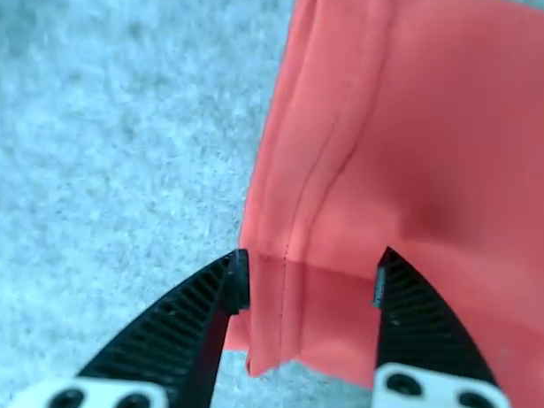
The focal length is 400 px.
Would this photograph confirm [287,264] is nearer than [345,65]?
No

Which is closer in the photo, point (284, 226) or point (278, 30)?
point (278, 30)

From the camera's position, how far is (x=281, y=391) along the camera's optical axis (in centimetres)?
19.6

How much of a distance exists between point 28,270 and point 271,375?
0.368 feet

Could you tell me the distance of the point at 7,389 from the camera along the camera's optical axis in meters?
0.20

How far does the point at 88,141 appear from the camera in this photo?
4.82 inches

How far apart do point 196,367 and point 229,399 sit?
0.425 feet

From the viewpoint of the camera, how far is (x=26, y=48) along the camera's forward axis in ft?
0.35

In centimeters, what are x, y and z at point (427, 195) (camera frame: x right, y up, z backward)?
(4.9, 0.3, -12.8)

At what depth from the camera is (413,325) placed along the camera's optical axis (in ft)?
0.30

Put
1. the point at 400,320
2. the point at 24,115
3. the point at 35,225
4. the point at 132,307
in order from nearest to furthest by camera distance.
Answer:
the point at 400,320, the point at 24,115, the point at 35,225, the point at 132,307

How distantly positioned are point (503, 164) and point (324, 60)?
62 millimetres

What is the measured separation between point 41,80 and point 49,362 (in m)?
0.14

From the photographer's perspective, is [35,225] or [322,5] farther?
[35,225]

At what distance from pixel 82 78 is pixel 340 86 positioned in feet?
0.24

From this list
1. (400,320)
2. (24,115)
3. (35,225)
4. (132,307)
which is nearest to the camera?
(400,320)

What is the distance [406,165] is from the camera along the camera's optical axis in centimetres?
12.4

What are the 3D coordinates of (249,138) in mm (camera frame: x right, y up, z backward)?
(-7, 20, -122)

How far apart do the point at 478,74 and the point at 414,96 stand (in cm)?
1.7

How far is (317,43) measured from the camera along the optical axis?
10.8 centimetres

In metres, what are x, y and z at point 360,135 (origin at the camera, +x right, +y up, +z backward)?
(0.026, 0.020, -0.121)

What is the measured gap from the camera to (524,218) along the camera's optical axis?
128 millimetres

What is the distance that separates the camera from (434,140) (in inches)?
4.72
